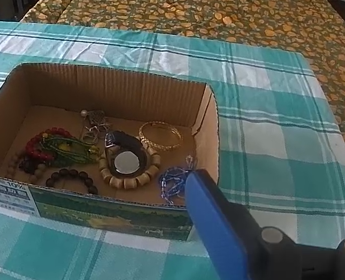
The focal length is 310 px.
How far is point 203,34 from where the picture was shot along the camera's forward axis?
1.29 metres

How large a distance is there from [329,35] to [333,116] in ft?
3.76

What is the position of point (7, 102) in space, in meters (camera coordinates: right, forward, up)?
(-0.235, 0.400, 0.050)

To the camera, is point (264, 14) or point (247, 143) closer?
point (247, 143)

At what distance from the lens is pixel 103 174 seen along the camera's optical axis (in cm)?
40.7

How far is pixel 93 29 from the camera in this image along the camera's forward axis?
68.1 centimetres

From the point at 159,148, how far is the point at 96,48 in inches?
12.27

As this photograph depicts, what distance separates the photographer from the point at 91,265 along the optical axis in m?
0.34

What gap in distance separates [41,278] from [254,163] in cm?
33.7

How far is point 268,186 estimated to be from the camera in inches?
17.57

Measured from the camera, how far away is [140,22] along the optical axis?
51.26 inches

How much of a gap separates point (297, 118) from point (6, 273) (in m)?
0.53

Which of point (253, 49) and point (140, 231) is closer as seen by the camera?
point (140, 231)

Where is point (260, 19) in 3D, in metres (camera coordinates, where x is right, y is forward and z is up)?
(0.482, 1.475, 0.582)

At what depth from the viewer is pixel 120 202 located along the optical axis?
308 mm

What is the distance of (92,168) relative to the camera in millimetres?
424

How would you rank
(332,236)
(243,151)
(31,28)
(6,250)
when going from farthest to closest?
(31,28)
(243,151)
(332,236)
(6,250)
